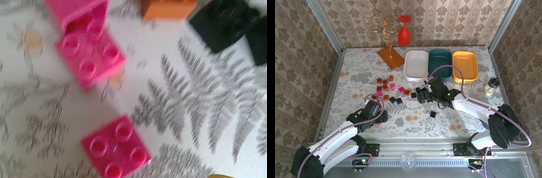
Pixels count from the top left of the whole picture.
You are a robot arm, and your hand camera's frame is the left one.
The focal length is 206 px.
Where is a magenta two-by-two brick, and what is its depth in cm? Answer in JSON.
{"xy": [116, 150], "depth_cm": 11.7}
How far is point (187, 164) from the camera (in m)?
0.141
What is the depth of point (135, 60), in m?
0.142
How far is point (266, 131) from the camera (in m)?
0.151
